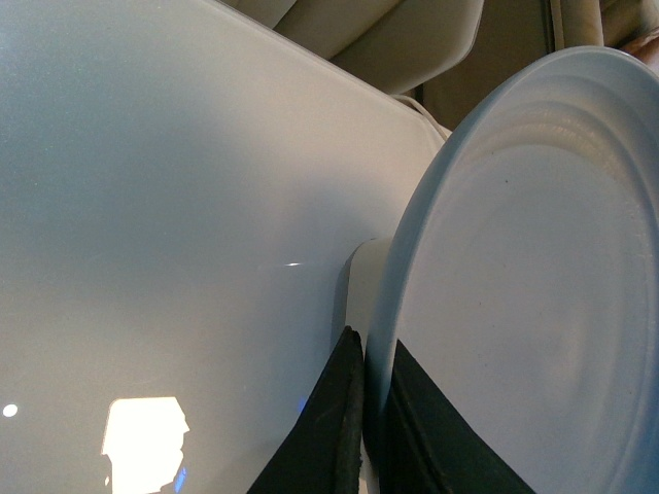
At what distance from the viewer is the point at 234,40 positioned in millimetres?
429

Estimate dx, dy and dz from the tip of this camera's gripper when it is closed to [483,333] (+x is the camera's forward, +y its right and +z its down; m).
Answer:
(0.029, 0.041, 0.005)

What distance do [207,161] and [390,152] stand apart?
10.38 inches

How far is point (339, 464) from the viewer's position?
0.061m

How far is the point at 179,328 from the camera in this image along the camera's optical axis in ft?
1.154

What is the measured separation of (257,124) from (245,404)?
0.925 feet

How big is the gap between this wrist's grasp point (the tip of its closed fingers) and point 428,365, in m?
0.029

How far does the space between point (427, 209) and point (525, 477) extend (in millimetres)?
119

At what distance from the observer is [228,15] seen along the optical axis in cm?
42.8

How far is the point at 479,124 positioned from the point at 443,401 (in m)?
0.060

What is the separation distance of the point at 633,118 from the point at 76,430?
1.223 feet

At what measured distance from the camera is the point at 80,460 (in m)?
0.292

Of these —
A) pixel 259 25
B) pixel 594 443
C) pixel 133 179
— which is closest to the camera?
pixel 594 443

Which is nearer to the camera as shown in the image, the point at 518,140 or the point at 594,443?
the point at 518,140

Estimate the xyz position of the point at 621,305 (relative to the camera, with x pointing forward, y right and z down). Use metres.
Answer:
(0.176, 0.127, 0.023)

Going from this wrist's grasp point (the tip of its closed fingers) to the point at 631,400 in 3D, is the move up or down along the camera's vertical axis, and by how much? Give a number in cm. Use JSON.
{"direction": "down", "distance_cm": 4.4}

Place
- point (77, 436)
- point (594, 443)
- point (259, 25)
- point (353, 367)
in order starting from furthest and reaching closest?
point (259, 25) > point (77, 436) > point (594, 443) > point (353, 367)

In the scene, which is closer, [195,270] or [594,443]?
[594,443]

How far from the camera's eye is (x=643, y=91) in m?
0.141

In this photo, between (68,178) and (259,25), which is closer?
(68,178)

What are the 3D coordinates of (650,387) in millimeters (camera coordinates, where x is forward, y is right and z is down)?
(183, 145, 61)

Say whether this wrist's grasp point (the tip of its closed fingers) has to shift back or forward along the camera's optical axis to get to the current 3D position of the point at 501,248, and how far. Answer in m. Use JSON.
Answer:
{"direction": "forward", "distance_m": 0.034}

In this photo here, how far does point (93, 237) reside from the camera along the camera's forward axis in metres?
0.321

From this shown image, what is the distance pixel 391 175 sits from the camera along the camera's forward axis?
551mm

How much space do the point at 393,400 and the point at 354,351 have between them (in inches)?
0.55

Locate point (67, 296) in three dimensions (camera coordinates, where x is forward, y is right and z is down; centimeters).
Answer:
(30.4, -19.5, 3.3)

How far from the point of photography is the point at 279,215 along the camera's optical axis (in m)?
0.432
